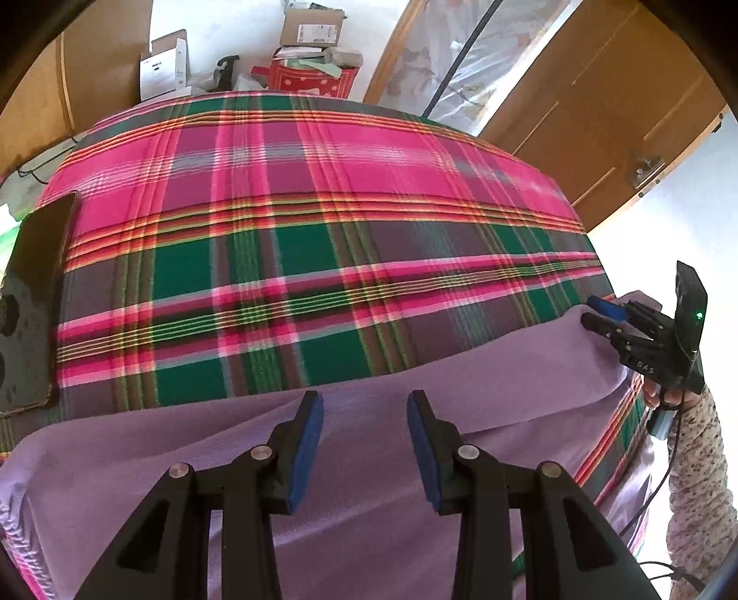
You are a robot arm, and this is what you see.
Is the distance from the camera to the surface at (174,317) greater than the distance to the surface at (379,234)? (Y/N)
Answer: N
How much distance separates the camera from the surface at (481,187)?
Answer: Its depth is about 27.6 centimetres.
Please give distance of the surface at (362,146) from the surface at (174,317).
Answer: That's roughly 22.1 centimetres.
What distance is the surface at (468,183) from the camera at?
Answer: Roughly 26.8 centimetres from the viewpoint.
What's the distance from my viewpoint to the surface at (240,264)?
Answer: Around 14.9 centimetres.
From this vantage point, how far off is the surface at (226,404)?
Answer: 11.4 centimetres or so.
